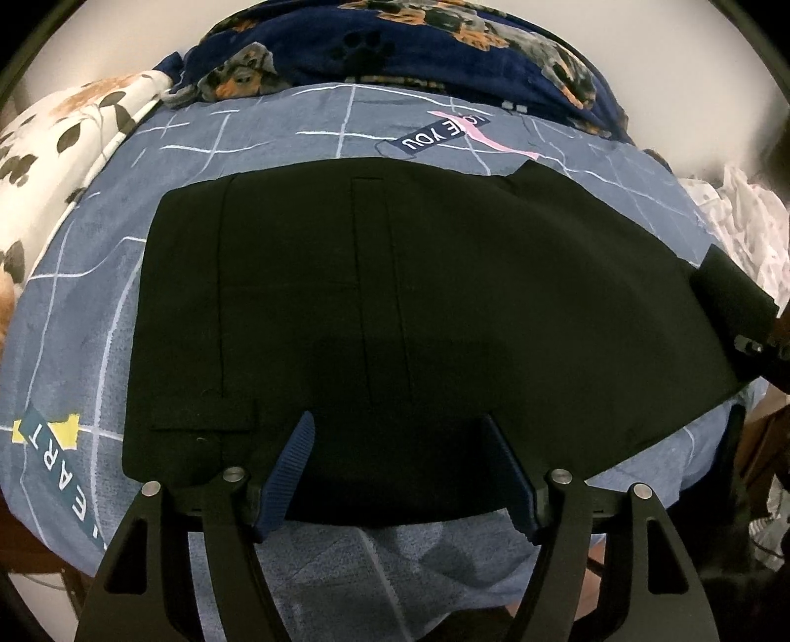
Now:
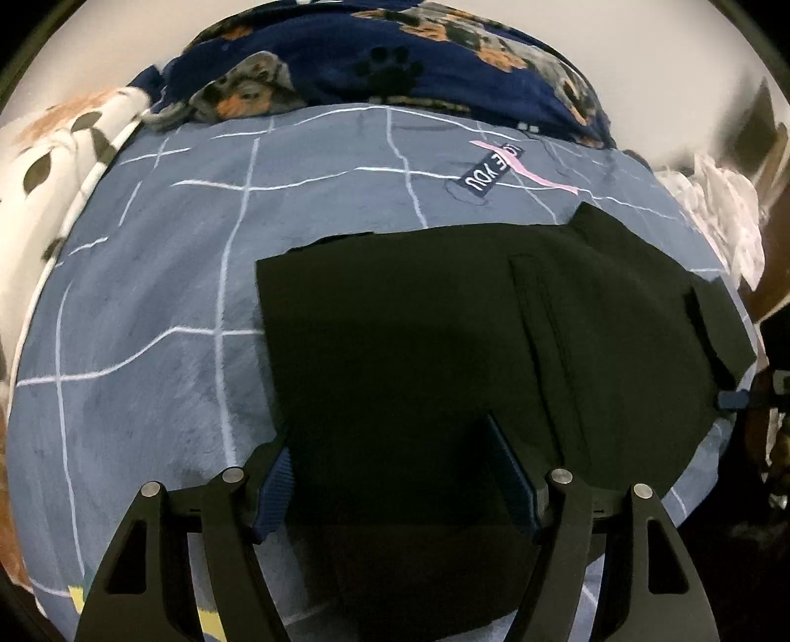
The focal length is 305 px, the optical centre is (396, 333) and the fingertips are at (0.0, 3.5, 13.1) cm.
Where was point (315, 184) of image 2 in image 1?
[261, 146]
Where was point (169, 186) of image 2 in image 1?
[158, 150]
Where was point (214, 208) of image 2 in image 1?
[183, 165]
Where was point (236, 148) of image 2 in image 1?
[215, 121]
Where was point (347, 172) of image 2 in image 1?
[289, 136]
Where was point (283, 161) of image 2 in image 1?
[246, 130]
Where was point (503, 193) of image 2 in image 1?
[440, 152]
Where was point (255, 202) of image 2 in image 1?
[214, 161]
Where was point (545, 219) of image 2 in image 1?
[474, 171]
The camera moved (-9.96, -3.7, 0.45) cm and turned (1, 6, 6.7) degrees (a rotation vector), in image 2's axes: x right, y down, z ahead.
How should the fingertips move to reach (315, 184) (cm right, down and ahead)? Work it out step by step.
Same point in image 1: (261, 146)
Lens distortion: too large to triangulate
Depth by eye ≈ 19.3 cm
Right of the camera ≈ -5.8 cm
Down from the camera ≈ -10.6 cm
From the fingertips = (right, down, depth) − fingertips = (-5.8, -10.6, 19.3) − (0.0, 3.5, 13.1) = (-5.8, -14.1, 6.2) cm
If I closed now, would that point be between the fingertips? no
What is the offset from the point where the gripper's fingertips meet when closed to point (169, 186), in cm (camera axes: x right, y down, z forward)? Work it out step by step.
Same point in image 1: (158, 150)
Lens distortion: too large to triangulate
Depth by eye ≈ 16.1 cm
Right of the camera ≈ -17.1 cm
Down from the camera ≈ -11.1 cm
From the fingertips = (right, down, depth) − fingertips = (-17.1, -11.1, 16.1) − (0.0, 3.5, 13.1) = (-17.1, -14.6, 3.0) cm
If I closed now, would that point be between the fingertips? no
